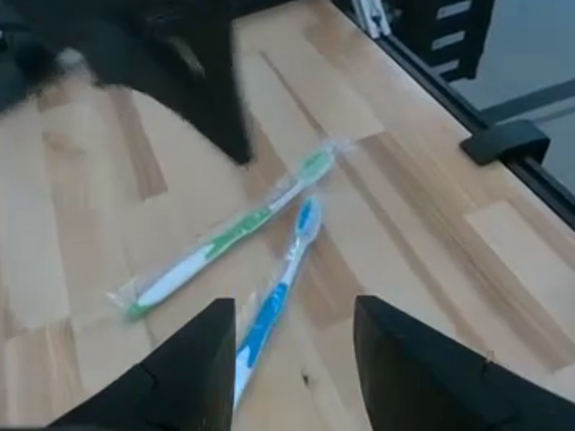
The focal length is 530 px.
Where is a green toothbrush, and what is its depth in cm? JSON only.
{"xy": [318, 163], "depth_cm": 39.8}
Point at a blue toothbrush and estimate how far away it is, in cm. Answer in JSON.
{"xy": [307, 223], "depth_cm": 36.1}
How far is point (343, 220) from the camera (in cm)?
36.1
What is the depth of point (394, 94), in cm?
44.2
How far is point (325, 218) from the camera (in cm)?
36.4
